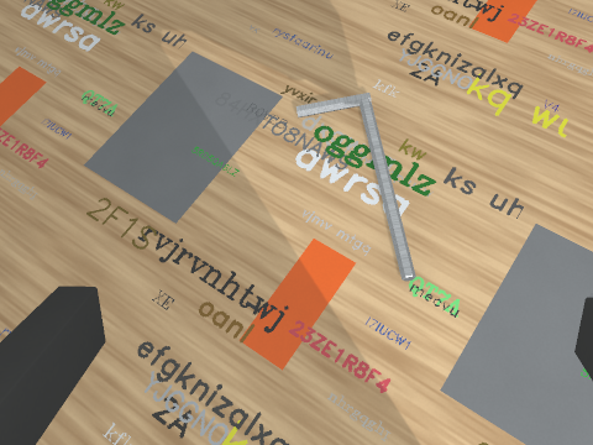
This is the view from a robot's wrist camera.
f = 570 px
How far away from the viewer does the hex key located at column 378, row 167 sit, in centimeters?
Roughly 22.7 cm.
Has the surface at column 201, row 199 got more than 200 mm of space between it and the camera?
Yes
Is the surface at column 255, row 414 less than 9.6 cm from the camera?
No
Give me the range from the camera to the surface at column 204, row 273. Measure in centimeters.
That's 22.2 cm.
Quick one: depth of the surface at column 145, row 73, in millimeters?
272 mm, roughly.
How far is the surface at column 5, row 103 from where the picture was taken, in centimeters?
27.4 cm from the camera.
